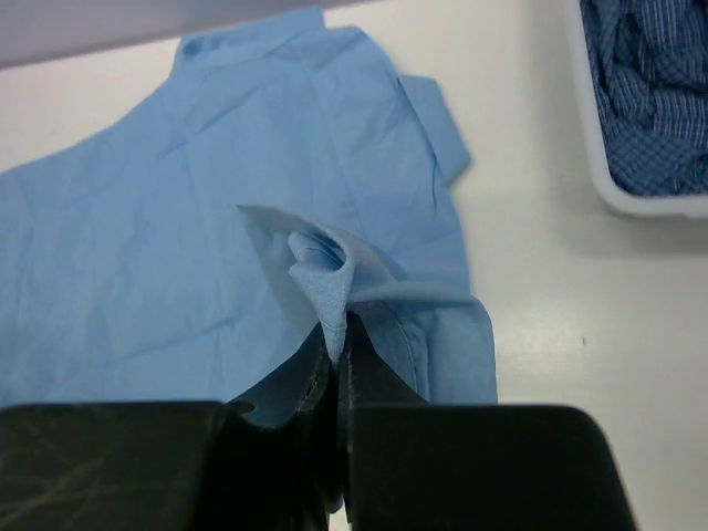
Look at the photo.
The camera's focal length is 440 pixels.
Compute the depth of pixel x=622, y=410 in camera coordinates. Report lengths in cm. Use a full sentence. Pixel x=622, y=410 lies at roughly 39.1 centimetres from the camera.
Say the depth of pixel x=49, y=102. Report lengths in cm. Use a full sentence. The camera is separated from pixel x=49, y=102 by 68.8 centimetres.
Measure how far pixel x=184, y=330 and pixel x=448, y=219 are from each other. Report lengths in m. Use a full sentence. The distance from pixel x=184, y=330 to pixel x=448, y=219 is 0.331 metres.
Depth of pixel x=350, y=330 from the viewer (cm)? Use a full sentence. The camera is separated from pixel x=350, y=330 by 12.7 centimetres.
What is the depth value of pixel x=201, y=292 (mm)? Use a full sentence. The camera sees pixel x=201, y=292 at a depth of 523 millimetres.
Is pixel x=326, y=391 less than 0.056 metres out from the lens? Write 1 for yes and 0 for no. 0
